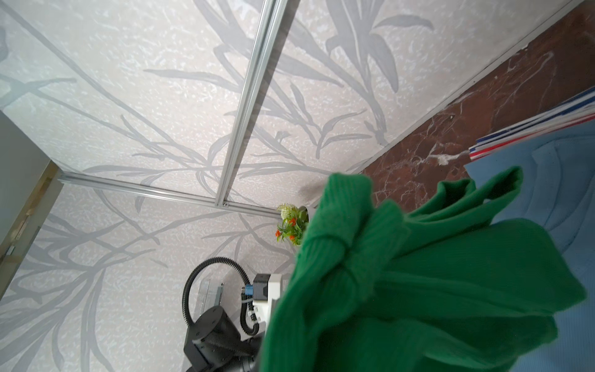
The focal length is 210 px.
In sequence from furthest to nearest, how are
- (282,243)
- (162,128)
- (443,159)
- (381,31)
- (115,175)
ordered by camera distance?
(282,243), (115,175), (162,128), (443,159), (381,31)

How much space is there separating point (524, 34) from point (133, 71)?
71.1cm

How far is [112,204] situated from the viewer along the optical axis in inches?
31.38

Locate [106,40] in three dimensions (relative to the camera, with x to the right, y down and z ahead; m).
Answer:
(-0.331, -0.246, 0.375)

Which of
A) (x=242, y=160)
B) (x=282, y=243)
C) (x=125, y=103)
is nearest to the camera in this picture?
(x=125, y=103)

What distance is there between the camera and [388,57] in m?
0.39

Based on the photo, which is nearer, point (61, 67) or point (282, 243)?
point (61, 67)

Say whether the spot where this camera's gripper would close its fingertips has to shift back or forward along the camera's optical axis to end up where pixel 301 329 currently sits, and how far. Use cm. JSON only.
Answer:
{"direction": "back", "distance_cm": 2.7}

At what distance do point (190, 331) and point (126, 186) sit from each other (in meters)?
0.72

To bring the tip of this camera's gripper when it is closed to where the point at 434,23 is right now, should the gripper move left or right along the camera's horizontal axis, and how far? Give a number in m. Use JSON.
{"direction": "right", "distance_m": 0.234}

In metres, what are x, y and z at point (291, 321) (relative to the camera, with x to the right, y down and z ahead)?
(0.000, 0.041, 0.068)

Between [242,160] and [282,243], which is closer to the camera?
[242,160]

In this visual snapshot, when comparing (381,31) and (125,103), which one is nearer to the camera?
(381,31)

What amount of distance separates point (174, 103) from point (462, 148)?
0.61 m

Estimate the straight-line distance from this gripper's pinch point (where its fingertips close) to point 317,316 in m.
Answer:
0.03

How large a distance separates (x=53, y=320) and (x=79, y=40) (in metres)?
0.75

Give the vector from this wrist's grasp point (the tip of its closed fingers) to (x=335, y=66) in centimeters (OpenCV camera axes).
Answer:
(8.6, -26.9, 31.2)

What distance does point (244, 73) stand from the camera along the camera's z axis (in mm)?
423

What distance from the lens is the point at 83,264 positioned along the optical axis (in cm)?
70.4

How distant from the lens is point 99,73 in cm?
43.1

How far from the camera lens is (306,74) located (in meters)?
0.42

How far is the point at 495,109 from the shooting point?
34.8 cm

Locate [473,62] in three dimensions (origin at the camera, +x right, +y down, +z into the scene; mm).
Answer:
(338, -215, 386)

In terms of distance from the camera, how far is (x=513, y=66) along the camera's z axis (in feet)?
1.10

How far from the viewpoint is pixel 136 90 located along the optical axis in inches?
18.30

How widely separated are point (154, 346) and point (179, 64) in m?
0.81

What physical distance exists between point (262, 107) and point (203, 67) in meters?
0.14
